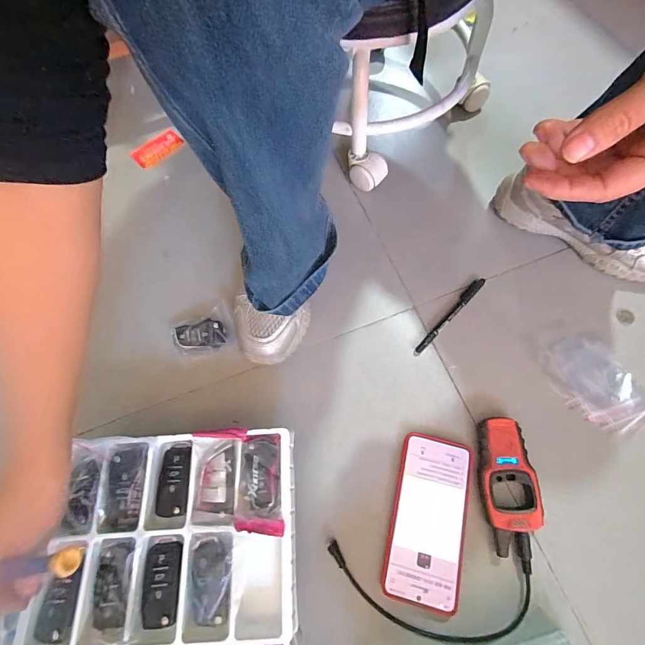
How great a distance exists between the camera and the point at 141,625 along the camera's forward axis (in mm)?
323

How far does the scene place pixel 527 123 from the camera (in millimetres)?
700

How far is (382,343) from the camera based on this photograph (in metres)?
0.481

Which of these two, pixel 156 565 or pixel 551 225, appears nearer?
pixel 156 565

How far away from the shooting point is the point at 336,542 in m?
0.394

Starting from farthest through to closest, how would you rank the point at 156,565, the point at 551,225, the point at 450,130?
the point at 450,130 → the point at 551,225 → the point at 156,565

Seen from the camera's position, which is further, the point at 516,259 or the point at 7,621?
the point at 516,259

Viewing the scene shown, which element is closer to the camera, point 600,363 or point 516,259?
point 600,363

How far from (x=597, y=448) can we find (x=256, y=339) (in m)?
0.423

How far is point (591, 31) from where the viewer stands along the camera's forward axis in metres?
0.636

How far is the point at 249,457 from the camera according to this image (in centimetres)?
37.0

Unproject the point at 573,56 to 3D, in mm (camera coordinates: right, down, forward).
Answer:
(474, -503, 657)

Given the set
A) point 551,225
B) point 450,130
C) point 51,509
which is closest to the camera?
point 51,509

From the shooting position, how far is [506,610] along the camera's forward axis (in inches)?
14.27

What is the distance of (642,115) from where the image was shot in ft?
0.542

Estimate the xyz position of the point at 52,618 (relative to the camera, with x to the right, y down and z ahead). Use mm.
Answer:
(-238, 261, 333)

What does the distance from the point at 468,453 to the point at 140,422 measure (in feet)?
1.265

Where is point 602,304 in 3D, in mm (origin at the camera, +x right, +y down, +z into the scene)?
(375, -24, 472)

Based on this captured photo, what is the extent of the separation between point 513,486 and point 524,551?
6.2 centimetres

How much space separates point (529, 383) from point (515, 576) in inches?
8.11

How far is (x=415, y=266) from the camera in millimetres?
515

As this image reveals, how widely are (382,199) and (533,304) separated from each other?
0.877 ft

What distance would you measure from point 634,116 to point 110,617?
1.691ft
